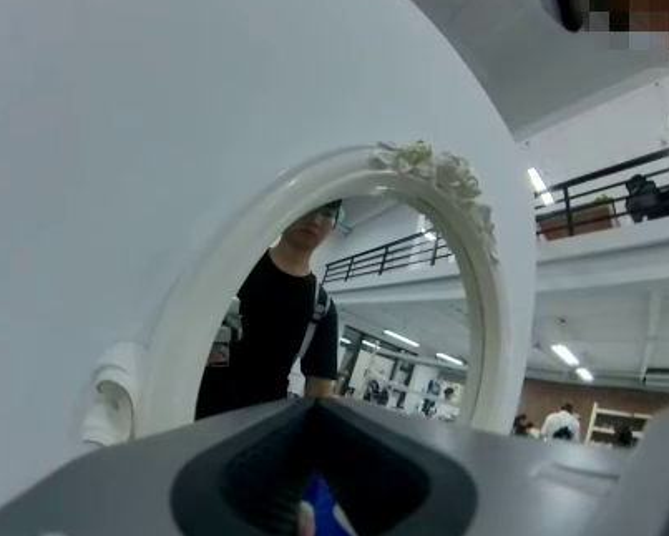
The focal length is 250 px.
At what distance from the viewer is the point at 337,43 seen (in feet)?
1.184

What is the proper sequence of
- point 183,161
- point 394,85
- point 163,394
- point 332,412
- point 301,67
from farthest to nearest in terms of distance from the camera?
1. point 394,85
2. point 301,67
3. point 183,161
4. point 163,394
5. point 332,412

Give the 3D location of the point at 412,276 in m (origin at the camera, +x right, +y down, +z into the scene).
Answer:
(1.153, 0.119, 3.641)

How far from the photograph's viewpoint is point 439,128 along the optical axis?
457 millimetres

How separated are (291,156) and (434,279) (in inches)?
133.32

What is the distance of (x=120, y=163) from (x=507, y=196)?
0.790 meters

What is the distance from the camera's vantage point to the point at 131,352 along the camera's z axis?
170 millimetres

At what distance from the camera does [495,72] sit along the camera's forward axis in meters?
2.818

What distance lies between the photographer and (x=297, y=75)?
11.97 inches

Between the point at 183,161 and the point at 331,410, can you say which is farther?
the point at 183,161

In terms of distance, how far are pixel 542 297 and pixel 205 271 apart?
3216 mm

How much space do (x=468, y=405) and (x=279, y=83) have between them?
0.611 meters

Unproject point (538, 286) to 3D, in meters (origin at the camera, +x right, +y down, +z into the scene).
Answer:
(2.085, 0.171, 2.199)

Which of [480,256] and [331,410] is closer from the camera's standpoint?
[331,410]

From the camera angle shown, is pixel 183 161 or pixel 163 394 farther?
pixel 183 161

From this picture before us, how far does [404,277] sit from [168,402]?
12.409ft

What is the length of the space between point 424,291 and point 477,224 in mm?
3300

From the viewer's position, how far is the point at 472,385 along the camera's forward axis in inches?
16.51

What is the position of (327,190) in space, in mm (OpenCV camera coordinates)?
(-7, -86, 268)

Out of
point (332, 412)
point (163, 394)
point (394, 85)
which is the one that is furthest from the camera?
point (394, 85)

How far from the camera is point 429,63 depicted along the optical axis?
0.515 metres

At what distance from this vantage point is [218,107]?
242 mm

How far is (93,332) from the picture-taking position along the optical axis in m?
0.162
